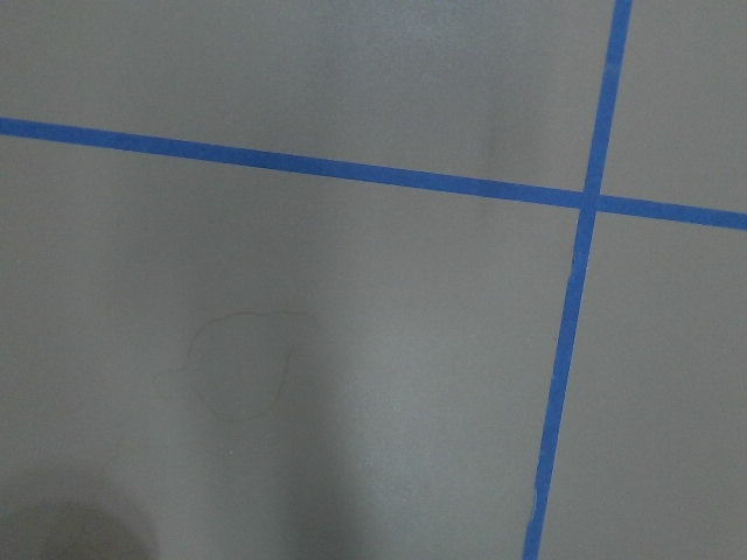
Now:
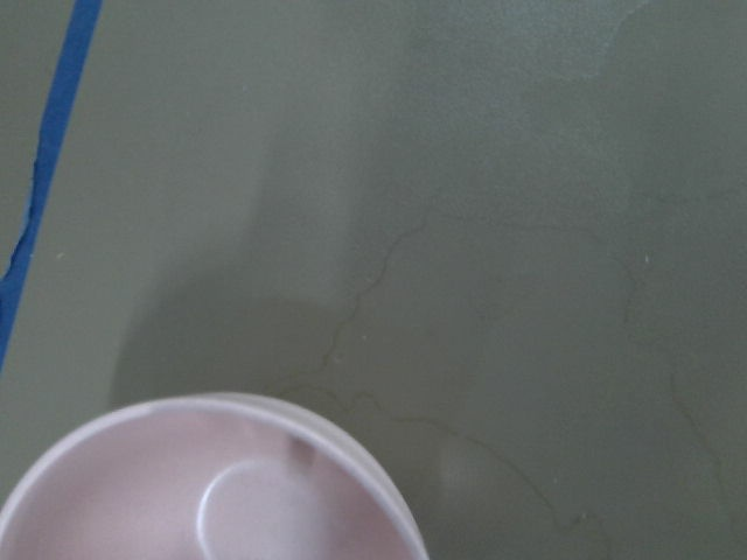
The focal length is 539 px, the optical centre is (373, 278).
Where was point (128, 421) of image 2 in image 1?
out of view
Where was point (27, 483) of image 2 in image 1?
out of view
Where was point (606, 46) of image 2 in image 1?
[179, 355]
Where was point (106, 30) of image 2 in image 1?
out of view
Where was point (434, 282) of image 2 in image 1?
[122, 485]
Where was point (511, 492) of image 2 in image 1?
out of view
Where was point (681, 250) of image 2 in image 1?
[240, 447]
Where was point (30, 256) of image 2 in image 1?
out of view
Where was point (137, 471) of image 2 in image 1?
out of view
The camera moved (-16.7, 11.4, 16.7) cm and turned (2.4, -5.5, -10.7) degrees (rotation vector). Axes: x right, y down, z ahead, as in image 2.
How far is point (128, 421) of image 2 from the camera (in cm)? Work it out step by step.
Same point in image 1: out of view, so can't triangulate
Estimated depth ≈ 16.2 cm
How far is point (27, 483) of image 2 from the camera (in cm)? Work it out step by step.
Same point in image 1: out of view, so can't triangulate
Estimated depth ≈ 15.4 cm
